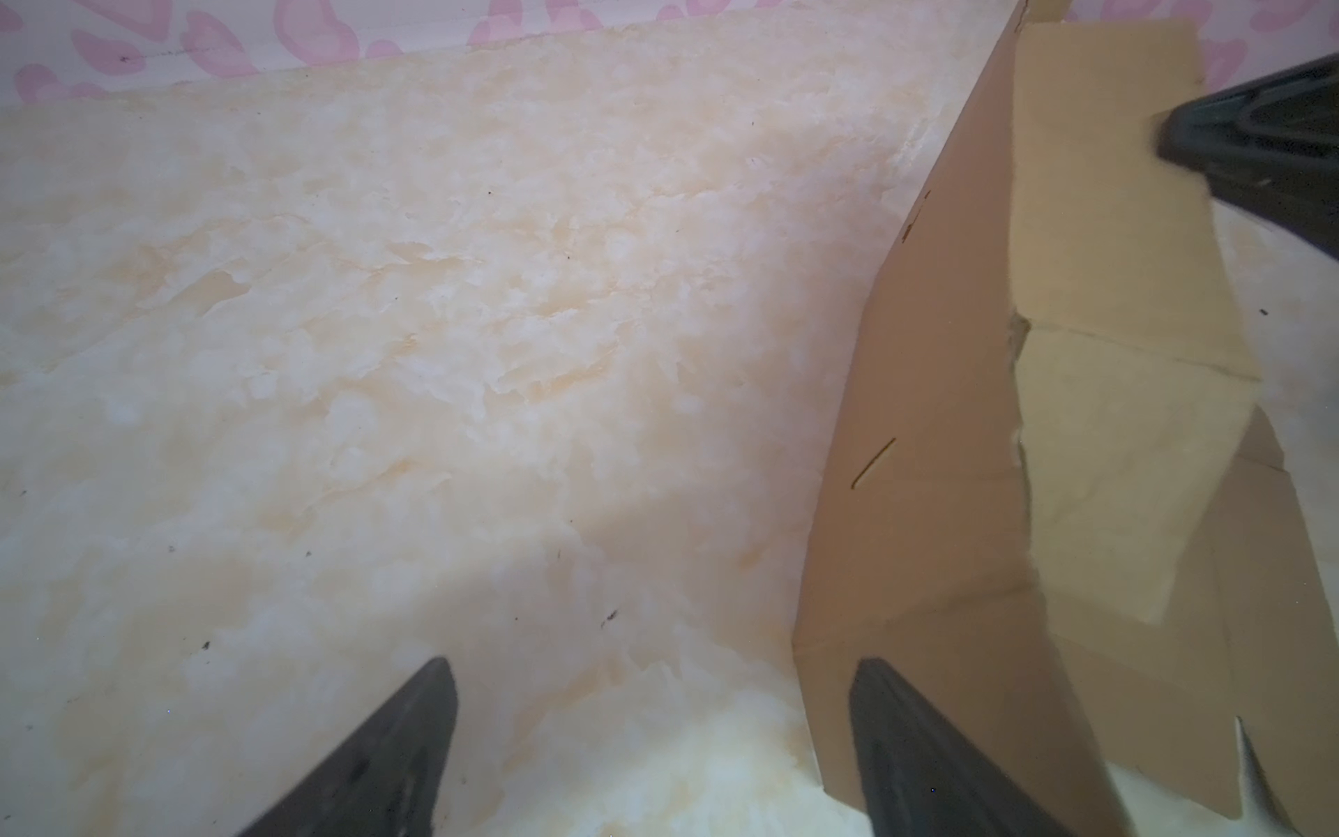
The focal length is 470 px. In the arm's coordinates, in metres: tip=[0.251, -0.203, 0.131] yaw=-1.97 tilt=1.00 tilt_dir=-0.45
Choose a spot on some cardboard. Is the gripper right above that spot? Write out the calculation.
Cardboard: at (1160, 303)
Going straight down, the gripper lands at: (624, 702)
Error right in the image ≈ 0.133 m
Error up in the image ≈ 0.081 m
Image right, in the arm's axes = (cos(yaw), sin(yaw)) = (cos(-1.97), sin(-1.97)) = (-0.389, -0.921)
Image up, in the arm's axes = (-sin(yaw), cos(yaw)) = (0.921, -0.389)
Move = error right · image right + error up · image up = 0.133 · (-0.389, -0.921) + 0.081 · (0.921, -0.389) = (0.023, -0.154) m
Goal = tip + move = (0.251, -0.203) + (0.023, -0.154) = (0.274, -0.357) m
Length of the move = √(0.023² + (-0.154)²) = 0.156 m
Lined up (within 0.02 m)? 0.156 ≥ 0.02, so no
